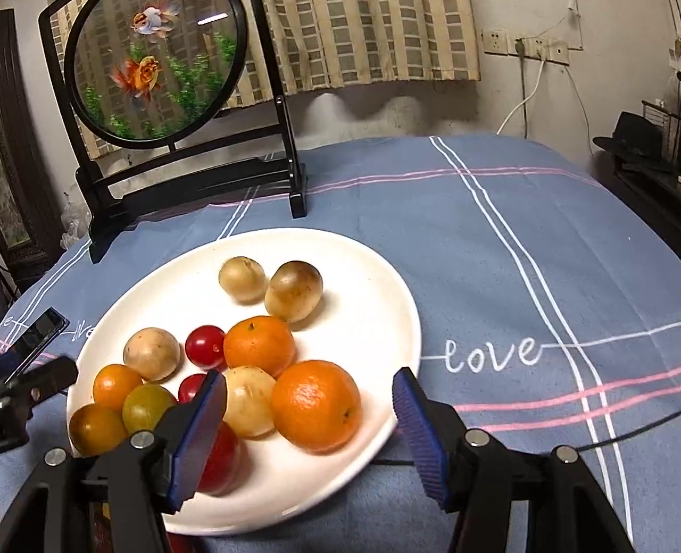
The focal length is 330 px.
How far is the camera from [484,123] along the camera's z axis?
3.030ft

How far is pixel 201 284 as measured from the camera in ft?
0.92

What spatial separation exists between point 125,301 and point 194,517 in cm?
20.7

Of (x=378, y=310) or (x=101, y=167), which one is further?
(x=101, y=167)

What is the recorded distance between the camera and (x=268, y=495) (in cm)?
13.2

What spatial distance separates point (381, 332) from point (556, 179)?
0.35 meters

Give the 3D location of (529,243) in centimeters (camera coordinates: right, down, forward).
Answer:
(17.4, -3.2, 26.4)

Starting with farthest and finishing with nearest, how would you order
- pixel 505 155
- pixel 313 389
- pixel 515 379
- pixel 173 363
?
pixel 505 155 > pixel 173 363 > pixel 515 379 > pixel 313 389

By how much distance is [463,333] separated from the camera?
0.21 meters

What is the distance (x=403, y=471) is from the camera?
0.14m

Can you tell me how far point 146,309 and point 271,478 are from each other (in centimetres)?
19.5

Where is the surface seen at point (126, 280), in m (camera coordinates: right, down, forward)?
(-0.257, 0.002, 0.334)

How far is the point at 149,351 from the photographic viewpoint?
0.627 ft

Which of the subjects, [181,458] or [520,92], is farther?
[520,92]

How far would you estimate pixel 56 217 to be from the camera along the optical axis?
108.7 centimetres

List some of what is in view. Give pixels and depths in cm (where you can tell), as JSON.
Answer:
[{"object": "thin black cable", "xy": [636, 434]}, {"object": "white plate", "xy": [370, 285], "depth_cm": 23.1}]

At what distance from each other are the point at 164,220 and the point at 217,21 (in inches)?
12.17

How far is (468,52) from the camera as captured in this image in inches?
27.49
